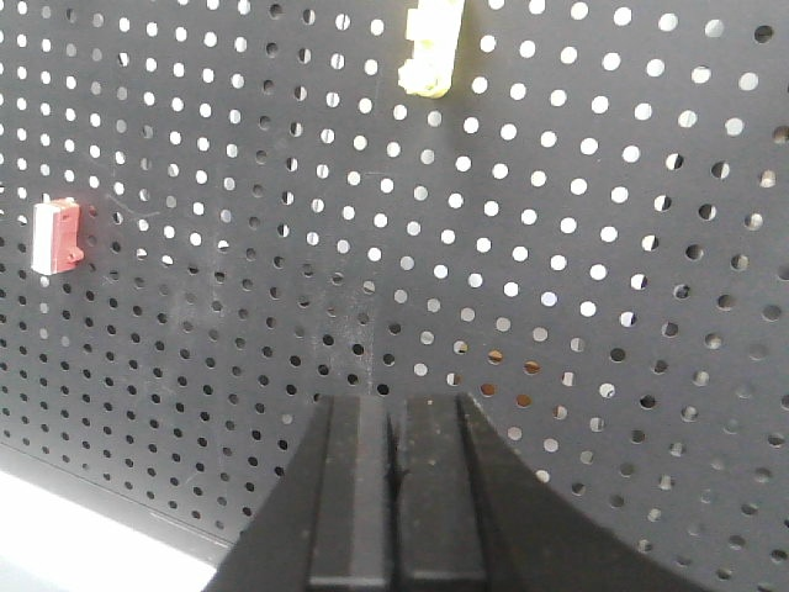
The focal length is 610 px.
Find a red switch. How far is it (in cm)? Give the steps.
Location: (56, 236)
Edges: (52, 200), (58, 273)
Apparent size = sqrt((58 - 52)^2 + (273 - 200)^2) = 73 px
Real size ≈ 3.9 cm
Depth = focal length * real size / apparent size = 610 * 3.9 / 73 = 32.6 cm
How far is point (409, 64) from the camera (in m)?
0.234
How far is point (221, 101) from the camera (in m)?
0.294
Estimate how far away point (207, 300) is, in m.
0.320
